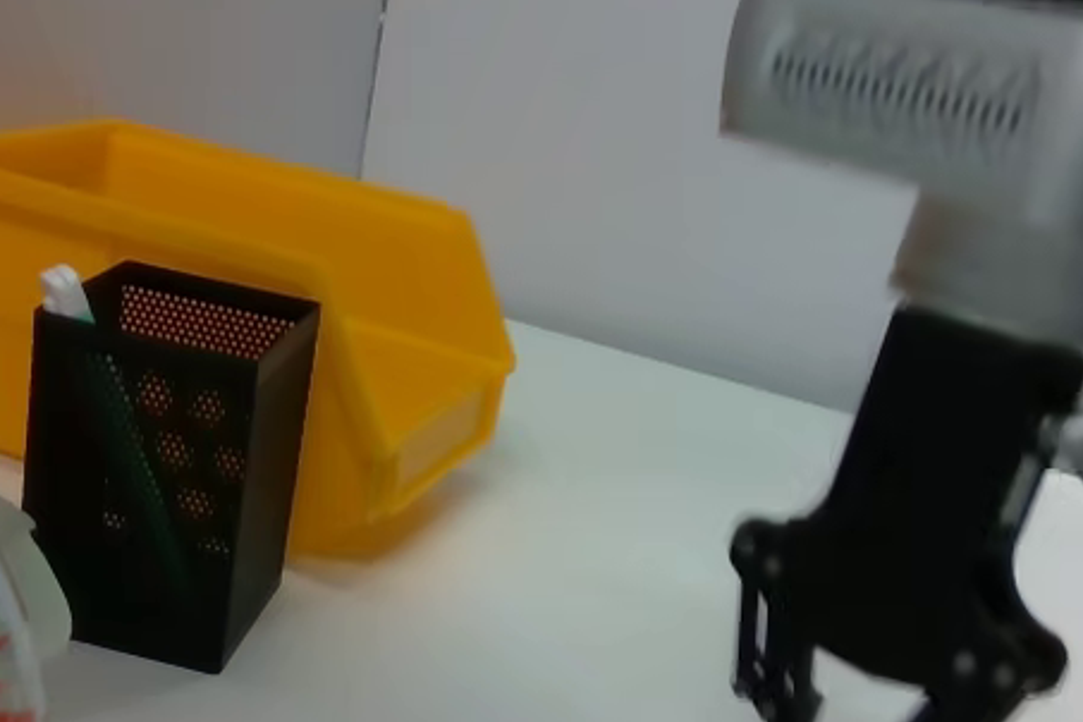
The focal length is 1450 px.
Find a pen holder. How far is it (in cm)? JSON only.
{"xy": [168, 405], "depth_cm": 44.0}
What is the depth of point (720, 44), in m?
0.854
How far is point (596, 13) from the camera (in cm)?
87.2
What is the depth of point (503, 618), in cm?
54.1
